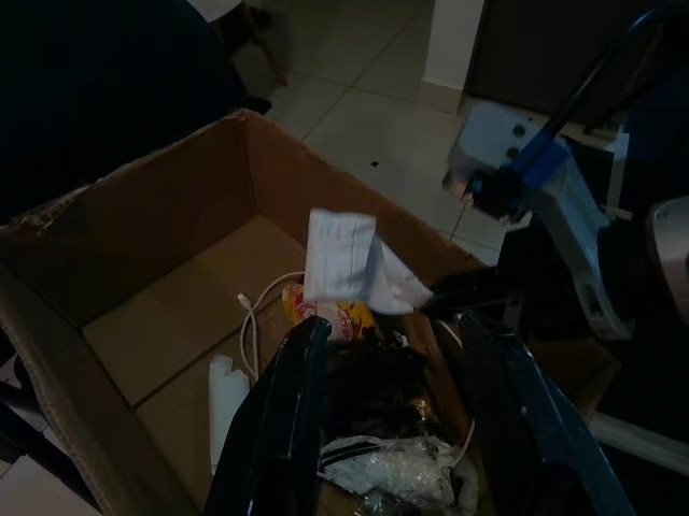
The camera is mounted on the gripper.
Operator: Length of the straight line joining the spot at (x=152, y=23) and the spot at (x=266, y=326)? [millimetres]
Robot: approx. 355 millimetres
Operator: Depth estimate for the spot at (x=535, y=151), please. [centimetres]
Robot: approx. 17.3 centimetres
